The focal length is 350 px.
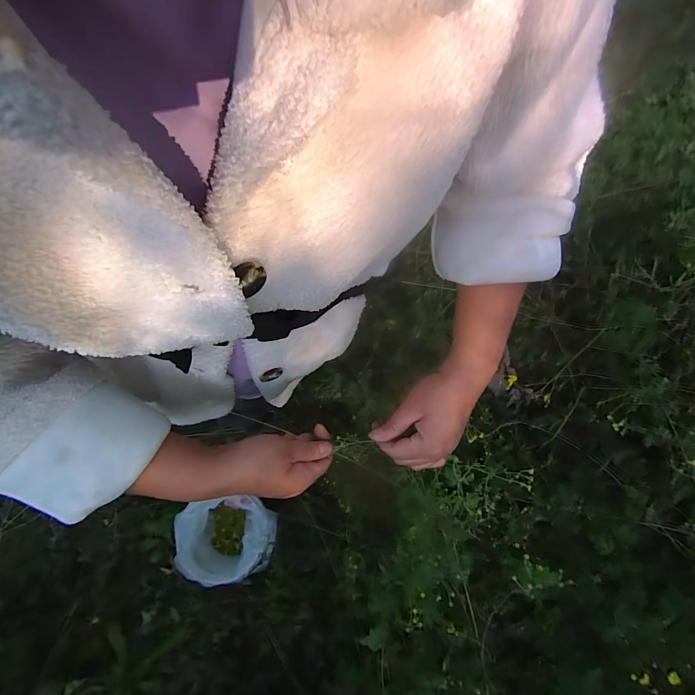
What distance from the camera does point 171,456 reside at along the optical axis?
28.8cm

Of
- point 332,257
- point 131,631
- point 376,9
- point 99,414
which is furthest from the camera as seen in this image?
point 131,631

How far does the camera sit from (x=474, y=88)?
0.555ft

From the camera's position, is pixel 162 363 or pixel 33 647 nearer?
pixel 162 363

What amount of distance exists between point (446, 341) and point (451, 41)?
67.3 cm

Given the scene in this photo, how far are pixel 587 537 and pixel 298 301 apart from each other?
0.618 meters

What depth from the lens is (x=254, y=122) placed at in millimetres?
131

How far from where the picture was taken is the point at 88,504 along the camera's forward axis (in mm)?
261

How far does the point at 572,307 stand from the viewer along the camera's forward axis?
77.7 cm

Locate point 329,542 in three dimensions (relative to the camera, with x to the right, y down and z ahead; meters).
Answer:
(-0.048, 0.524, 0.947)

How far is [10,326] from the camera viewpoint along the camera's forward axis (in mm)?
154

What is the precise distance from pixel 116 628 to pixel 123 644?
0.173ft

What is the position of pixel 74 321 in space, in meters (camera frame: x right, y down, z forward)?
(-0.138, -0.013, 0.178)

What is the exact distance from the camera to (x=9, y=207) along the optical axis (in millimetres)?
144

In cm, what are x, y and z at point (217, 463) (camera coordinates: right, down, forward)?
(-11.1, 9.8, 30.0)

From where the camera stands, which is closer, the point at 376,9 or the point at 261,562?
the point at 376,9

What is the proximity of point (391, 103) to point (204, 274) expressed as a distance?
0.124 m

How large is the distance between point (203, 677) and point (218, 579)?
206 millimetres

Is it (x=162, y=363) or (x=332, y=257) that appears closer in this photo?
(x=332, y=257)

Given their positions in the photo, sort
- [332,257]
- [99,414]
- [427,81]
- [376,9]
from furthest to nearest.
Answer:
[99,414]
[332,257]
[427,81]
[376,9]

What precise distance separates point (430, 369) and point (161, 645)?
1.110 metres

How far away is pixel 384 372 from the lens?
0.855 meters

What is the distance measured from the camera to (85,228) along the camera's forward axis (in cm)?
16.0
